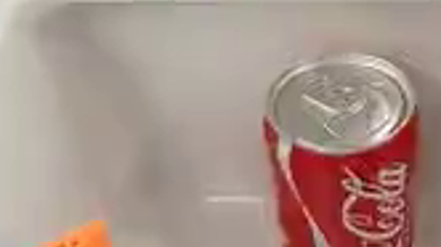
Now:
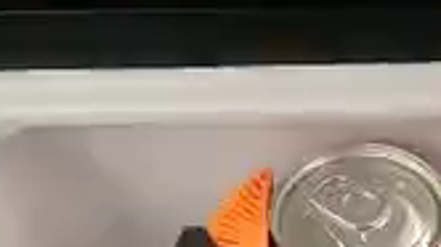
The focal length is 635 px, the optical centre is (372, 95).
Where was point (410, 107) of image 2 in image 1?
out of view
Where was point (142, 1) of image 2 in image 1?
out of view
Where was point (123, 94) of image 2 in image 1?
out of view
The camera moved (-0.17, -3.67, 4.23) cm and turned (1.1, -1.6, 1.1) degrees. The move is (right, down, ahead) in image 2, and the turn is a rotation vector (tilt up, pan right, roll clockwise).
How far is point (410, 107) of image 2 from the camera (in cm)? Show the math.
In image 1: out of view, so can't triangulate
Depth ≈ 18.6 cm
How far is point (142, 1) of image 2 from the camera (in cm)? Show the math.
In image 1: out of view, so can't triangulate
Depth ≈ 17.6 cm
